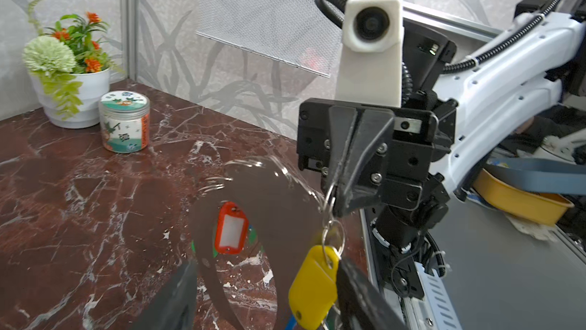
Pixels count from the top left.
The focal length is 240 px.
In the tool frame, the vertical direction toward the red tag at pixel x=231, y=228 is down.
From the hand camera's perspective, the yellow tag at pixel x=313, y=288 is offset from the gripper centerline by 33 mm down.
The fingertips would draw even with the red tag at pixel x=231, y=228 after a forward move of 59 mm.
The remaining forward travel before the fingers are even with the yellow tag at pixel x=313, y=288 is 16 mm.
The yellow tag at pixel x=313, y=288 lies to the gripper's right.
